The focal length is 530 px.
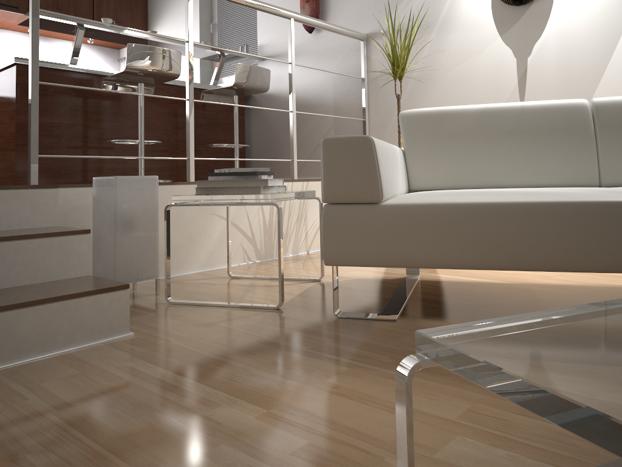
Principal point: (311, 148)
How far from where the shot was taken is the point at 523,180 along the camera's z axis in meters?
2.00

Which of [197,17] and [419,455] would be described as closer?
[419,455]

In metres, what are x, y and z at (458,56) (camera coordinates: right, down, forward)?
(0.94, -0.59, 3.39)

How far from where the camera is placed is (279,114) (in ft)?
14.6

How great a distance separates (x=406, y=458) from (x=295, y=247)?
101 inches

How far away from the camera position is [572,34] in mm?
2930

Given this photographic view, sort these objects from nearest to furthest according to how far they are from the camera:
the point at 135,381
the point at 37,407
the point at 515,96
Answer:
the point at 37,407 → the point at 135,381 → the point at 515,96

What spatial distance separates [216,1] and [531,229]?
449 cm

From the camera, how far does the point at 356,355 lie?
135 cm

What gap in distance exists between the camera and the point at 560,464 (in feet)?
2.70

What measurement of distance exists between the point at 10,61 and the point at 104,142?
760 mm

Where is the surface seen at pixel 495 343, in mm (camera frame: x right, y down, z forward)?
(217, 230, 626)

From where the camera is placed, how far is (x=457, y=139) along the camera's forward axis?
211cm

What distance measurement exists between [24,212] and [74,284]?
0.43 meters

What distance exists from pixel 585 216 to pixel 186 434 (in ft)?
3.58

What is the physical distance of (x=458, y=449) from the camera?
2.87 feet

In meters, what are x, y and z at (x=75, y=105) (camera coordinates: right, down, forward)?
(-1.57, -0.28, 3.54)

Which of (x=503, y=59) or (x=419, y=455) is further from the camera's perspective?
(x=503, y=59)

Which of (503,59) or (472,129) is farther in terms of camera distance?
(503,59)

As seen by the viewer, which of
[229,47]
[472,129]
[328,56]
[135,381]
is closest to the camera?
[135,381]

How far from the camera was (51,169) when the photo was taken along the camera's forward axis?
340cm

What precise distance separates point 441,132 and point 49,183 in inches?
99.8

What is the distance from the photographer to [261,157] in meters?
4.59
